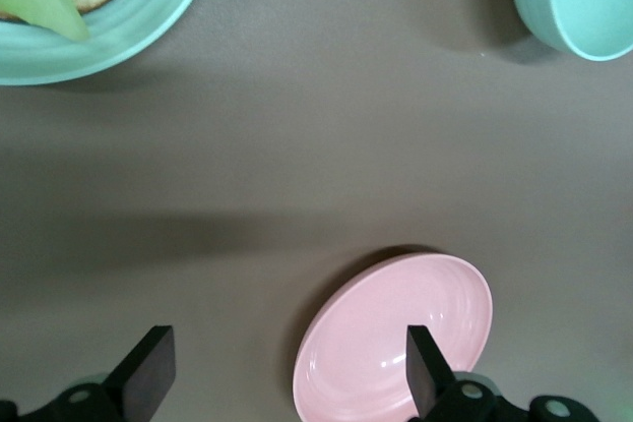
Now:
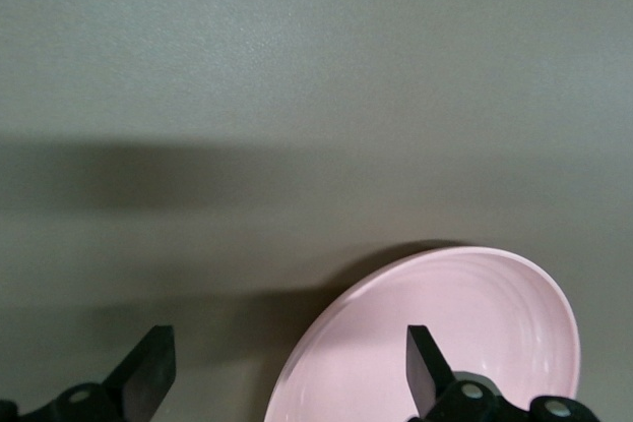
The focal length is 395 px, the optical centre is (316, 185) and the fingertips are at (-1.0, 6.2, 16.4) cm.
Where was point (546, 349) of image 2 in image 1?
[471, 314]
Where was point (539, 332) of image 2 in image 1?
[468, 303]
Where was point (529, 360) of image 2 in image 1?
[460, 320]
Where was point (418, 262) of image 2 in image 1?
[401, 263]
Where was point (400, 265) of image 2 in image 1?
[389, 266]
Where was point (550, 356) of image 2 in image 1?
[473, 319]
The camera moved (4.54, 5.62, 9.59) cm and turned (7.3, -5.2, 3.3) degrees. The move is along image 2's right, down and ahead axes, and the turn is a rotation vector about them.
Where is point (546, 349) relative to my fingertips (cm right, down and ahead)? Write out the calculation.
Match in image 1: (471, 314)
Lens distortion: small
With the camera's turn undone = (471, 314) rotated by (-7.3, 5.2, -3.3) degrees = (533, 368)
Shift in y = 368 - 349 = 19 px
Pixels from centre = 368 - 185 = 183 px
Depth = (focal length * move down - pixels from centre * move ahead) / shift = (395 * 5.62 - 183 * 9.59) / 19 = (2219.9 - 1754.97) / 19 = 464.93 / 19 = 24.5 cm
Right of the camera ~ 14.5 cm
Down from the camera ~ 10.3 cm
From the fingertips = (right, down, depth) - fingertips = (14.5, 10.3, 24.5) - (-1.0, 6.2, 16.4) = (15.5, 4.1, 8.1) cm
Between the fingers? no
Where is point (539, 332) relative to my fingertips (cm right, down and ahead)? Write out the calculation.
Match in image 1: (468, 303)
Lens distortion: small
With the camera's turn undone = (468, 303) rotated by (-7.3, 5.2, -3.3) degrees = (528, 356)
Shift in y = 356 - 332 = 24 px
Pixels from centre = 356 - 185 = 171 px
Depth = (focal length * move down - pixels from centre * move ahead) / shift = (395 * 5.62 - 171 * 9.59) / 24 = (2219.9 - 1639.89) / 24 = 580.01 / 24 = 24.2 cm
Right of the camera ~ 13.8 cm
Down from the camera ~ 9.1 cm
From the fingertips = (right, down, depth) - fingertips = (13.8, 9.1, 24.2) - (-1.0, 6.2, 16.4) = (14.8, 2.9, 7.8) cm
Between the fingers? no
